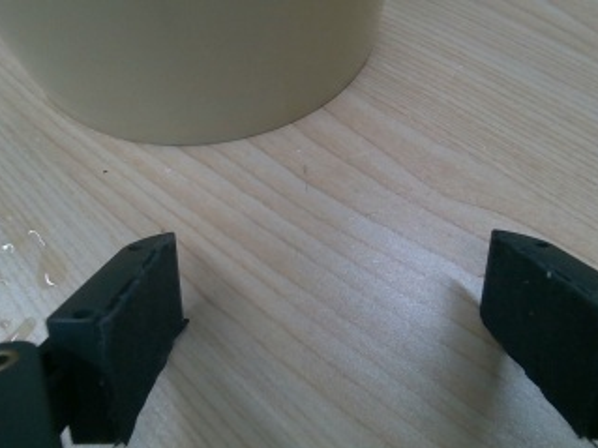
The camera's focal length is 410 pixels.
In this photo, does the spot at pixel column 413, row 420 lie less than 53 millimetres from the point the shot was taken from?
no
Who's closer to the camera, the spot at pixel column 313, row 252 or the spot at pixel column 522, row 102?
That's the spot at pixel column 313, row 252.
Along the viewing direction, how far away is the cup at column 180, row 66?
Around 101 millimetres.
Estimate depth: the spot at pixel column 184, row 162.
125 millimetres from the camera.
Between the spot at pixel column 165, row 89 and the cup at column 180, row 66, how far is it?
Somewhere around 9 millimetres.
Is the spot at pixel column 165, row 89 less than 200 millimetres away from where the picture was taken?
yes
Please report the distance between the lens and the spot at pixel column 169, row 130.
I'd estimate 121 millimetres.
